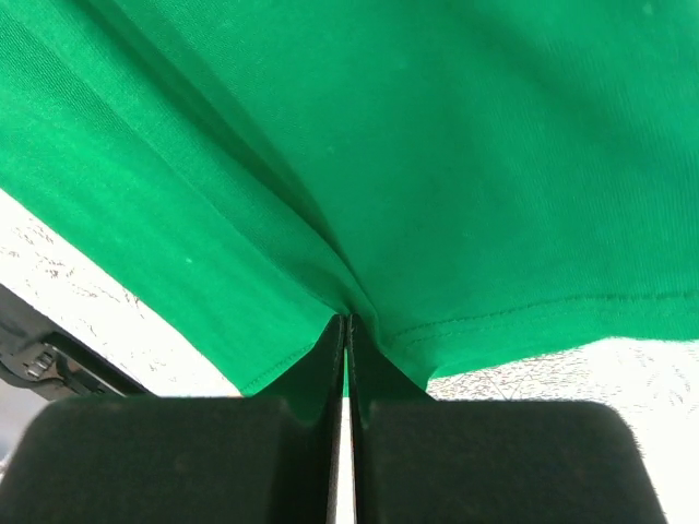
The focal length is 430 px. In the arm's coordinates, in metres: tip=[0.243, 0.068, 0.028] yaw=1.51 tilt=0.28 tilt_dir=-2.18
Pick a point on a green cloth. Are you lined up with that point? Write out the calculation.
Green cloth: at (466, 174)
Going straight down, the gripper lands at: (355, 295)
Offset right in the picture: about 0.031 m
Offset up in the picture: about 0.051 m
Picture right, in the arm's axes = (cos(yaw), sin(yaw)) = (cos(1.51), sin(1.51)) = (0.061, 0.998)
Picture up, in the arm's axes = (-sin(yaw), cos(yaw)) = (-0.998, 0.061)
Move = offset right * picture right + offset up * picture up = 0.031 * (0.061, 0.998) + 0.051 * (-0.998, 0.061) = (-0.049, 0.034) m
Goal = tip + move = (0.243, 0.068) + (-0.049, 0.034) = (0.194, 0.102) m
Length of the move = sqrt((-0.049)^2 + 0.034^2) = 0.060 m
Lined up (within 0.02 m)? 0.060 >= 0.02, so no
